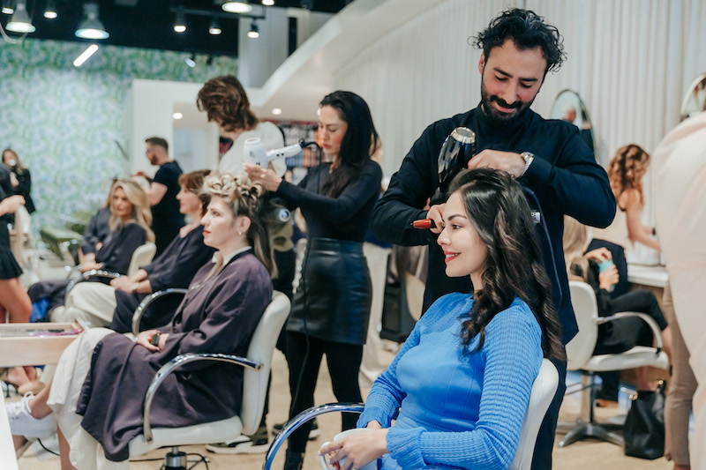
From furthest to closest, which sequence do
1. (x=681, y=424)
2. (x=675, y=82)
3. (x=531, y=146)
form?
(x=675, y=82) > (x=681, y=424) > (x=531, y=146)

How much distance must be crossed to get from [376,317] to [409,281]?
315 mm

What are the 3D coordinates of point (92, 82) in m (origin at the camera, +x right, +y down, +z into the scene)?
(-4.18, -2.45, 12.04)

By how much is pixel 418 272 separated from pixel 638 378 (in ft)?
4.29

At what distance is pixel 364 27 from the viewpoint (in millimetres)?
7508

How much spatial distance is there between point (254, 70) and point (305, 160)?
65.6 inches

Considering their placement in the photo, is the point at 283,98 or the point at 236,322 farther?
the point at 283,98

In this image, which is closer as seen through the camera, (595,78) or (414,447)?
(414,447)

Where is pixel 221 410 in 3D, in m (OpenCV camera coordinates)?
(-0.41, 0.55, 2.35)

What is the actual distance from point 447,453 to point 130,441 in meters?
1.20

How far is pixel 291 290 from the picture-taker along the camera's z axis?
3.45 metres

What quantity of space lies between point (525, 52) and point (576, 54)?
150 inches

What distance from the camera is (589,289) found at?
10.6ft

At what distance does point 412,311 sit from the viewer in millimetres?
4449

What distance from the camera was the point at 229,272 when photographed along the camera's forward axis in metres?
2.54

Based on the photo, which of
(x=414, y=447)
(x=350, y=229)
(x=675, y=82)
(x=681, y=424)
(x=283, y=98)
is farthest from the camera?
(x=283, y=98)

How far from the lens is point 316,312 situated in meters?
2.53

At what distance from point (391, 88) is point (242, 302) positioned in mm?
5928

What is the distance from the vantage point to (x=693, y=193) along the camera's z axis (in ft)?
4.55

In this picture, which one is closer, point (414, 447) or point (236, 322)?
point (414, 447)

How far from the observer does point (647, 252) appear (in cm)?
466

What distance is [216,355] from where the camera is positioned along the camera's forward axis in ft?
7.54

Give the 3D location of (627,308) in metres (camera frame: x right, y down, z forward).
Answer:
(1.28, 0.34, 3.50)
